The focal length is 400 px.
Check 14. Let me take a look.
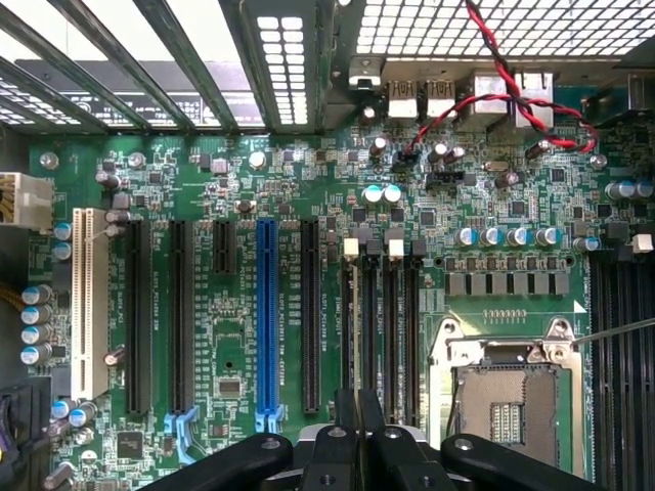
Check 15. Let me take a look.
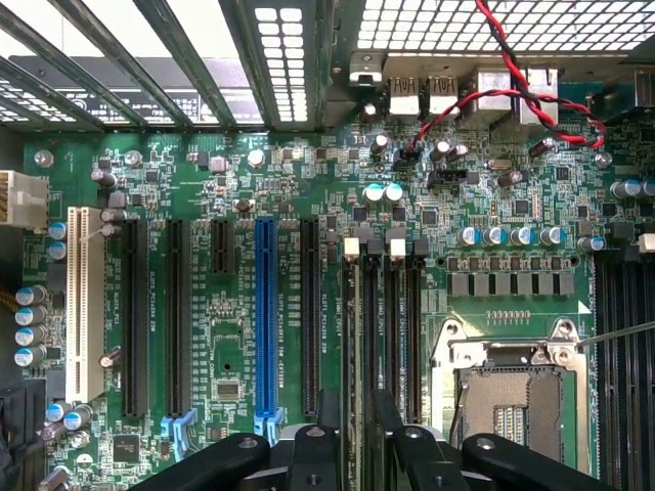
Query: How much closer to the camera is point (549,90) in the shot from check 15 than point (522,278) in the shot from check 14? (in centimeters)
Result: 3 centimeters.
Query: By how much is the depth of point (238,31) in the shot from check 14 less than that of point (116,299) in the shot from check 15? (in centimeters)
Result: 8 centimeters.
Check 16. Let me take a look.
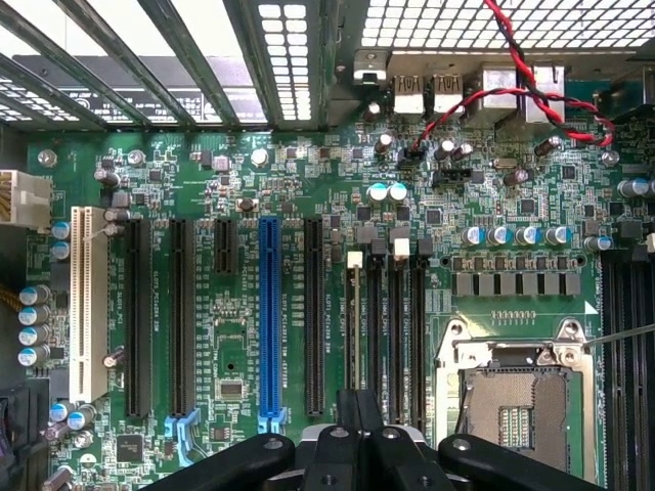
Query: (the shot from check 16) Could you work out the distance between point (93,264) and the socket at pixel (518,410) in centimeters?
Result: 21 centimeters.
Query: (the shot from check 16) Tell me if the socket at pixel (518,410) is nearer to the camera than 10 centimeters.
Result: No.
